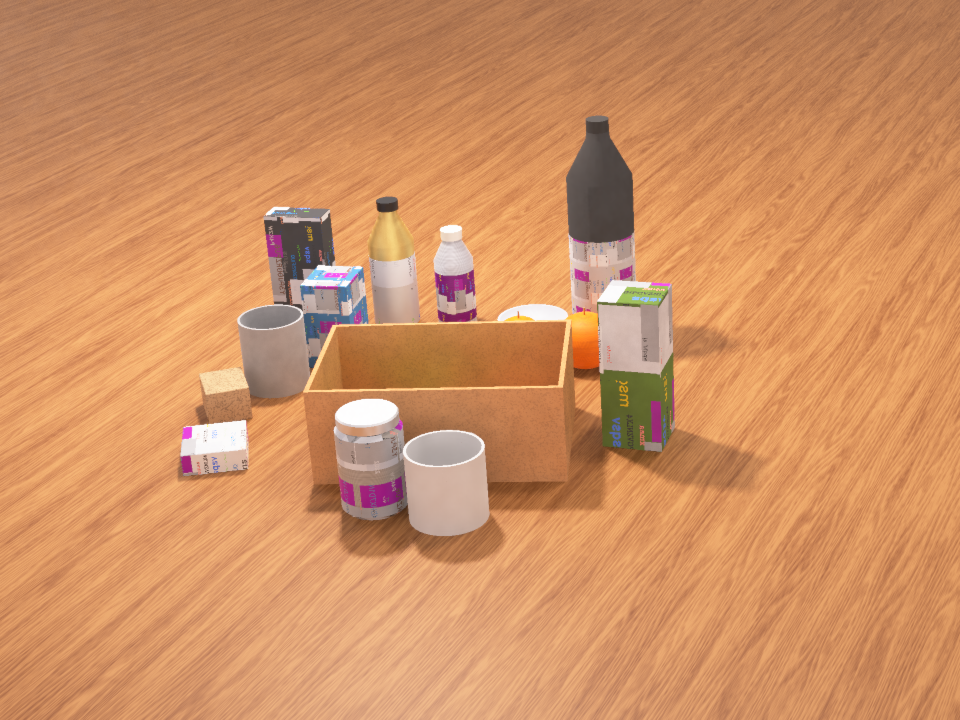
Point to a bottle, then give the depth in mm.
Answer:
[599,217], 2287 mm

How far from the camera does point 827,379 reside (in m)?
2.23

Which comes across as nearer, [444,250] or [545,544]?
[545,544]

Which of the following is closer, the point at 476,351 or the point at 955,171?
the point at 476,351

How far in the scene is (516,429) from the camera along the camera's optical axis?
78.90 inches

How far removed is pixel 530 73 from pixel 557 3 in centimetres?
67.3

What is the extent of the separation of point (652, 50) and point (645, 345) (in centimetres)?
195.0

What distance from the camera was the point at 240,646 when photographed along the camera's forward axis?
1.75 metres

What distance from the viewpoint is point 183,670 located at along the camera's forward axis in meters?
1.72

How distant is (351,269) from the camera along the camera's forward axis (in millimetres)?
2366

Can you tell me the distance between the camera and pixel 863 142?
3.14 meters

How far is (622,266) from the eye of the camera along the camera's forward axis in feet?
7.62

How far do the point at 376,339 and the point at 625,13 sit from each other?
7.271 feet

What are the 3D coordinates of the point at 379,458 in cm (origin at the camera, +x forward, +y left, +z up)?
(193.4, 11.1, -10.9)

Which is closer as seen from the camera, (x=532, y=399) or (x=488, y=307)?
(x=532, y=399)

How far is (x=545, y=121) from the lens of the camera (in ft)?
11.13

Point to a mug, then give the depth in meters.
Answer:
(448, 487), 1.902 meters

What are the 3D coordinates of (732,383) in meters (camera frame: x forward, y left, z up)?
(2.241, -0.324, -0.030)

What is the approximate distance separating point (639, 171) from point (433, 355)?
3.268 feet
